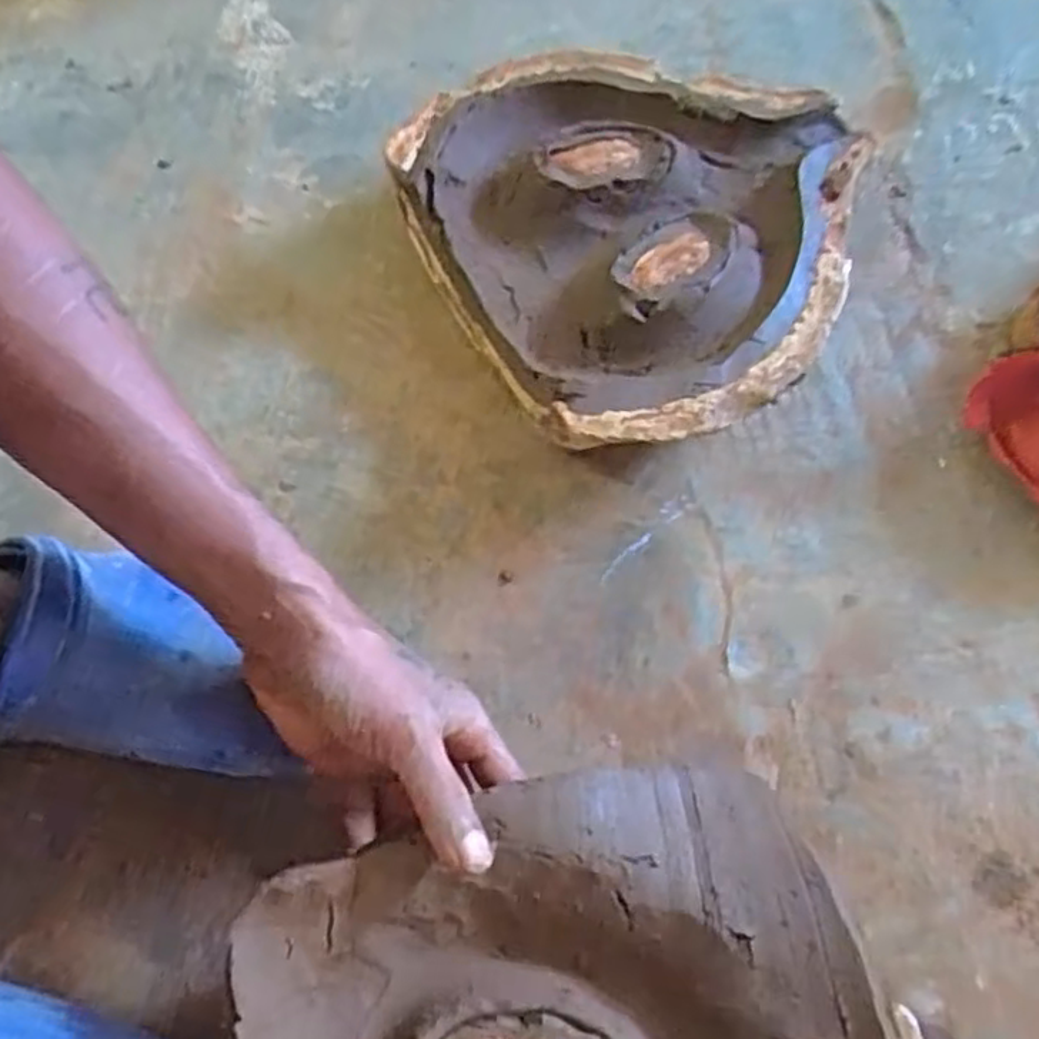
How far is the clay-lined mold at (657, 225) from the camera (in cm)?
54.5
